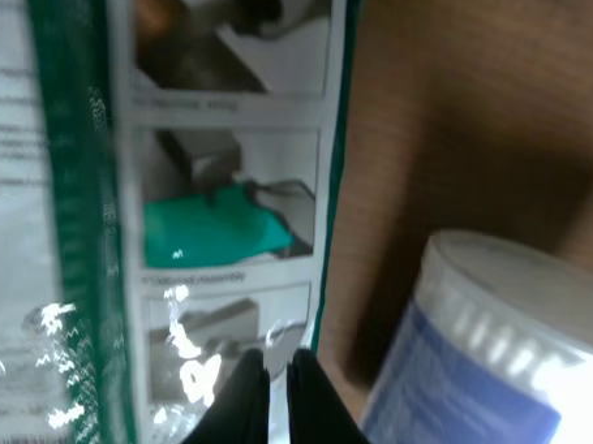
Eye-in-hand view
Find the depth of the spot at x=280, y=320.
13.4 cm

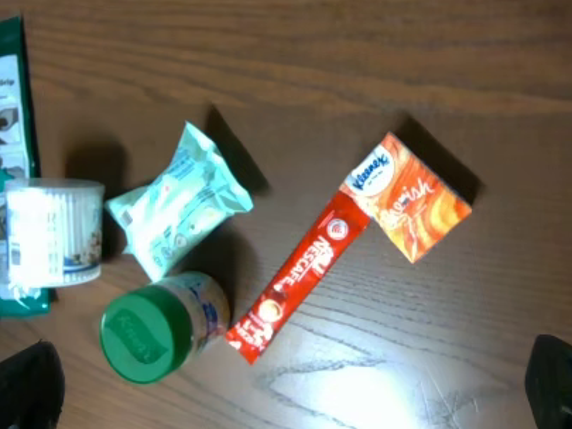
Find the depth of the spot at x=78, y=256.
38.3 cm

